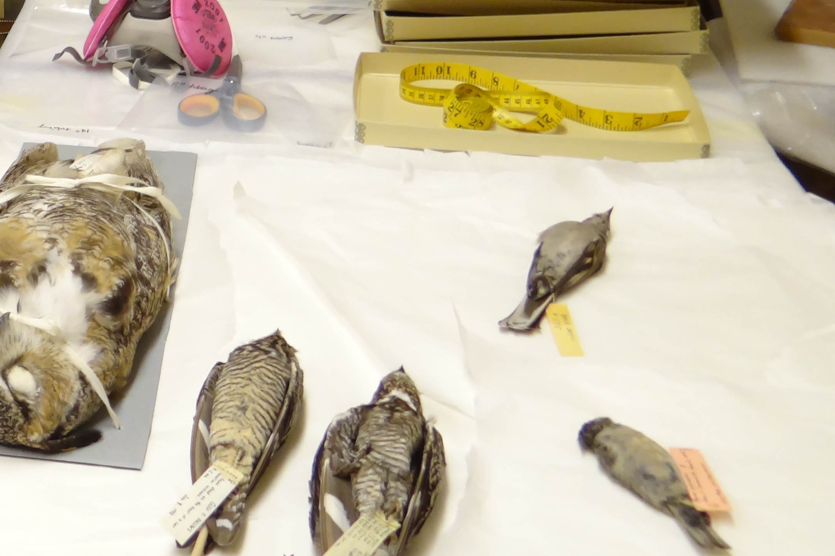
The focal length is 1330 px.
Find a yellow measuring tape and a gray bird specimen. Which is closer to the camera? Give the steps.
Yellow measuring tape: at (512, 96), depth ≈ 148.6 cm
Gray bird specimen: at (375, 484), depth ≈ 102.3 cm
Comparison: 102.3 < 148.6
Answer: gray bird specimen
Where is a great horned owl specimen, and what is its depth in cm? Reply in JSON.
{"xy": [58, 287], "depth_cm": 109.5}
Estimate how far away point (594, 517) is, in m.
1.067
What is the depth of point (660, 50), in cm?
153.8
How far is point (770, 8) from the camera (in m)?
1.726
